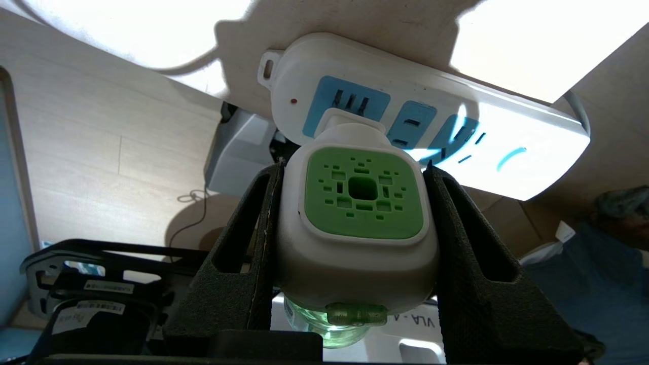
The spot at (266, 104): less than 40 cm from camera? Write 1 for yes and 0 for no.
1
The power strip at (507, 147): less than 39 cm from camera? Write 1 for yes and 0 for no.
1
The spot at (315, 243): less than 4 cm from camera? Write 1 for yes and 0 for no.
0
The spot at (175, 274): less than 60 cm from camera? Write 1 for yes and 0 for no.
1
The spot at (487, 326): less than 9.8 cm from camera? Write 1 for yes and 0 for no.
1
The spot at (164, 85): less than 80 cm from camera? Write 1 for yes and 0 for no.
0
